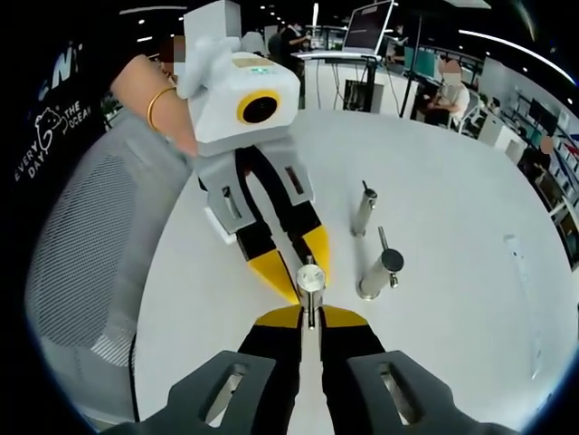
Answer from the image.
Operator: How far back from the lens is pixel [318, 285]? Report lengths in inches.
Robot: roughly 4.7 in
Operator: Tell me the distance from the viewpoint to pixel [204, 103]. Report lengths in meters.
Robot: roughly 0.082 m
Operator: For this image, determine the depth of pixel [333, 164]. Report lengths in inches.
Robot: roughly 12.0 in
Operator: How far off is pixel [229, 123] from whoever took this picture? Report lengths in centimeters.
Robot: roughly 10.0 cm
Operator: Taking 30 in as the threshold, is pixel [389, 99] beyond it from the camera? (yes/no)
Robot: yes
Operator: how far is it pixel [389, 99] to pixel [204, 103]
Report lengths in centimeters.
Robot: roughly 213.7 cm
